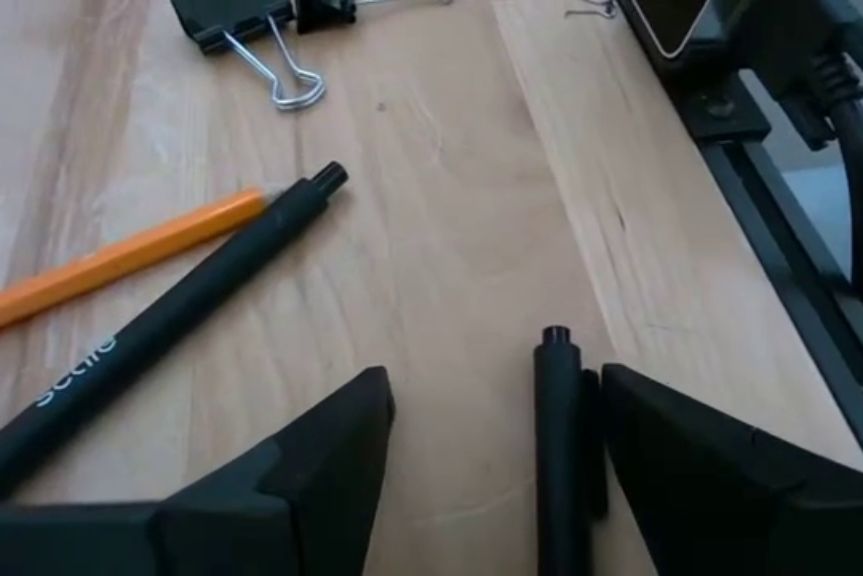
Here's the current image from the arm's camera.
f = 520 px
<question>How far is the fingertip position from the black pen?</question>
<answer>2.8 centimeters</answer>
<question>How far would the fingers have to move in a straight line to touch the black frame rail?</question>
<answer>7.4 centimeters</answer>
<question>How far does the orange pencil sit from the gripper fingertips?</question>
<answer>8.4 centimeters</answer>
